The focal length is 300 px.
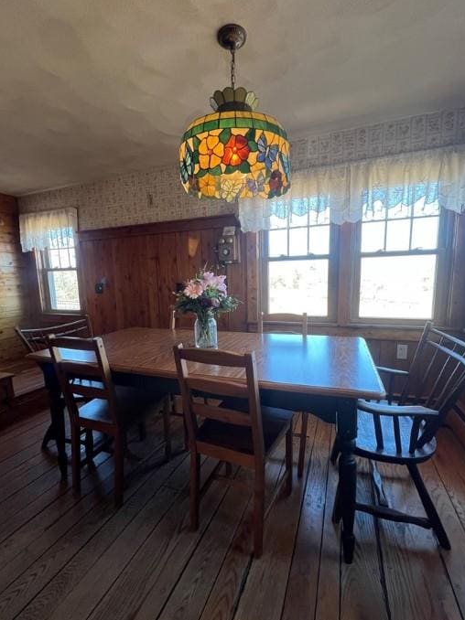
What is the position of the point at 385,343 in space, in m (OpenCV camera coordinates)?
(1.39, 0.31, 2.70)

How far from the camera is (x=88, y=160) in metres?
3.20

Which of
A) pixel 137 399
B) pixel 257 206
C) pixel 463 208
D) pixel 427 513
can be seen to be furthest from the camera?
pixel 257 206

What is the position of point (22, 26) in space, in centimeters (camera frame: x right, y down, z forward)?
(-104, -140, 153)

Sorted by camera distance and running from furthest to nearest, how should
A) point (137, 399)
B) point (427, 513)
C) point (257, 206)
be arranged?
1. point (257, 206)
2. point (137, 399)
3. point (427, 513)

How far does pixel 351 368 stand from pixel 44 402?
9.58ft

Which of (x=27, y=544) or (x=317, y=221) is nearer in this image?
(x=27, y=544)

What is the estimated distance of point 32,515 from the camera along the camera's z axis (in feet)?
5.17

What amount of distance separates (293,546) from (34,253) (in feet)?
15.7

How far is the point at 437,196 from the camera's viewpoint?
2.41 m

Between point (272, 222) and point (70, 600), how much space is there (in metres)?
2.91

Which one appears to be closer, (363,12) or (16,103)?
(363,12)

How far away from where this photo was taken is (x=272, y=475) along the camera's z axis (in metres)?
1.85

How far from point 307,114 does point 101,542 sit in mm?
3114

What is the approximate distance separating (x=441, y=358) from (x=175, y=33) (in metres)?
2.84

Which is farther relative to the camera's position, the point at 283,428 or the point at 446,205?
the point at 446,205

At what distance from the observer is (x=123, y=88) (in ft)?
6.64

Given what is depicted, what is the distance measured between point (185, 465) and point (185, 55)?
97.5 inches

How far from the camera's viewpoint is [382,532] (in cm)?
143

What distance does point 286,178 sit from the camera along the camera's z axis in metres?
1.46

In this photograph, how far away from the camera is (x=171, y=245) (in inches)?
135

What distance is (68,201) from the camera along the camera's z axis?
398 cm

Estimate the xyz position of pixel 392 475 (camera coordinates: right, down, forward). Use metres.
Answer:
(1.00, 1.04, 1.84)
